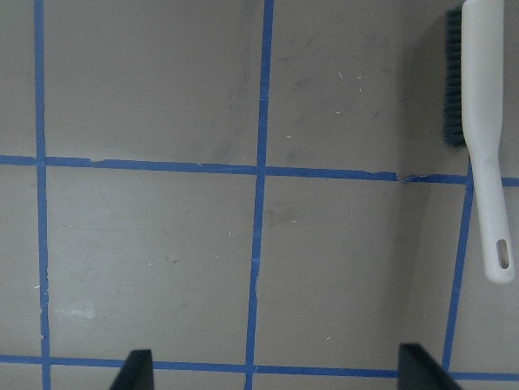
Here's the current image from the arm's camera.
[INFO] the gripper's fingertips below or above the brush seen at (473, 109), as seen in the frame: below
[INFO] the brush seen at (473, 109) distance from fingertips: 13.8 inches
